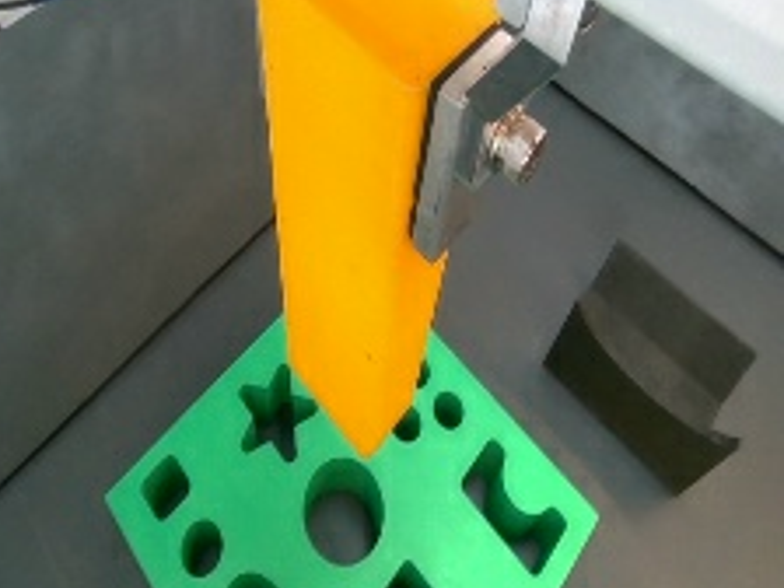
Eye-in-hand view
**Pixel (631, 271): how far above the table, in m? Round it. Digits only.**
0.03

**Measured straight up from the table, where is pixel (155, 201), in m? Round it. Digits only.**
0.06

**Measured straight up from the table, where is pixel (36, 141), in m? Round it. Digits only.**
0.12

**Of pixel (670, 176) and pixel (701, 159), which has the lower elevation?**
pixel (670, 176)

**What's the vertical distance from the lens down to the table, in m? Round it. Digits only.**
0.41

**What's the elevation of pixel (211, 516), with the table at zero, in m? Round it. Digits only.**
0.05

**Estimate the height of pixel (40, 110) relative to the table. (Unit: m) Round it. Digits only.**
0.13

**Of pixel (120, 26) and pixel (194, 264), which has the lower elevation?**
pixel (194, 264)

